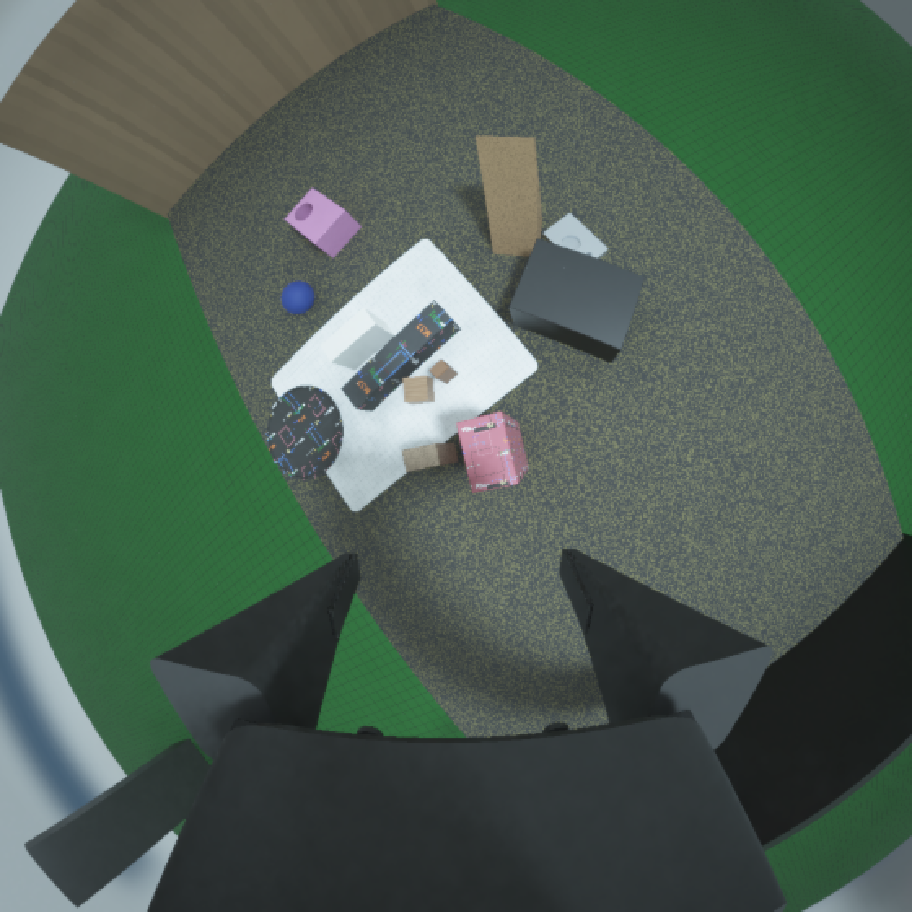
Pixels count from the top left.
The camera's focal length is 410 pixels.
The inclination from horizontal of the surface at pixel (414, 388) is 0°.
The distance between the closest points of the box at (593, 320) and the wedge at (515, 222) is 1.2 cm.
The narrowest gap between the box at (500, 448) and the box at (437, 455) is 5.1 cm.
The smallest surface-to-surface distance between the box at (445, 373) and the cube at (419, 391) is 1.0 cm.
